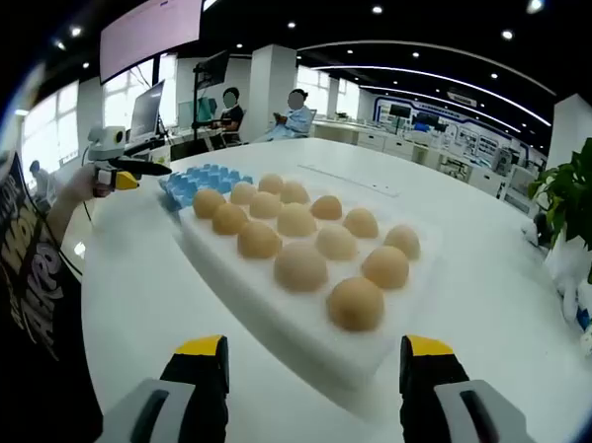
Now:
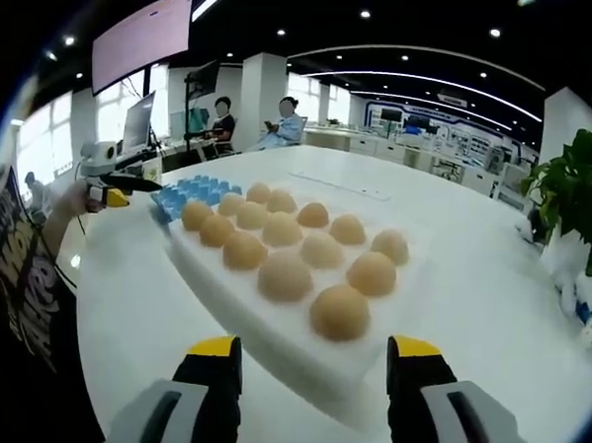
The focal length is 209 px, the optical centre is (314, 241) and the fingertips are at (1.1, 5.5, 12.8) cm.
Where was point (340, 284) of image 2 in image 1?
[356, 276]
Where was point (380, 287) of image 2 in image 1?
[395, 281]
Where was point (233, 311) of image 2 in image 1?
[247, 300]
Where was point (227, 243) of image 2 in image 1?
[242, 232]
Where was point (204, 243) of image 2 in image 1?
[216, 231]
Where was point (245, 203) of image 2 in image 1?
[258, 193]
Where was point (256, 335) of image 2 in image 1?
[270, 325]
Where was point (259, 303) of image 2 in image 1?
[274, 292]
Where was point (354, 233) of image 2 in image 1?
[367, 227]
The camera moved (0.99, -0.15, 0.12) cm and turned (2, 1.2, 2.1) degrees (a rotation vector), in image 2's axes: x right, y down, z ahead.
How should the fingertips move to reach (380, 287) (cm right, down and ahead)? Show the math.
In image 1: (395, 281)
Lens distortion: too large to triangulate
Estimated depth ≈ 15.9 cm
Right of the camera ≈ 5.4 cm
Down from the camera ≈ 3.7 cm
Offset = (right, down, depth) - fingertips = (5.4, 3.7, 15.9) - (1.1, 5.5, 12.8) = (4.3, -1.8, 3.1) cm
Would closing now pinch that exact spot? no
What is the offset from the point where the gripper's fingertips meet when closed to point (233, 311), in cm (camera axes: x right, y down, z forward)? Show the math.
In image 1: (247, 300)
Lens distortion: too large to triangulate
Estimated depth ≈ 15.6 cm
Right of the camera ≈ -6.6 cm
Down from the camera ≈ 5.8 cm
Offset = (right, down, depth) - fingertips = (-6.6, 5.8, 15.6) - (1.1, 5.5, 12.8) = (-7.7, 0.3, 2.8) cm
Would closing now pinch that exact spot? no
